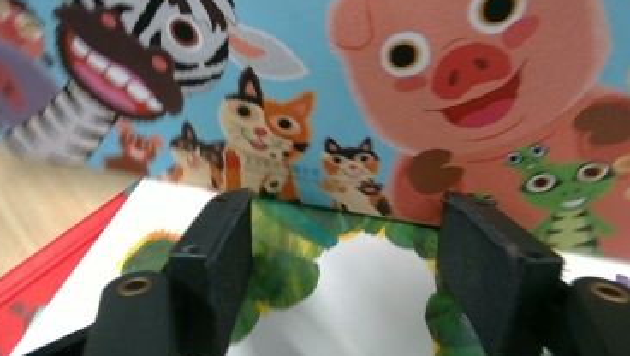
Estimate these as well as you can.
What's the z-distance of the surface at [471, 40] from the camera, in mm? 69
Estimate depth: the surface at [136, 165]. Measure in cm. 10.3
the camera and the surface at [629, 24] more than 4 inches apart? no
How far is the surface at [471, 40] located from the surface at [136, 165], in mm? 88
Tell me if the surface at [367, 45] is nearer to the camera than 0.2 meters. yes
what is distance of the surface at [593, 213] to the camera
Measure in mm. 87
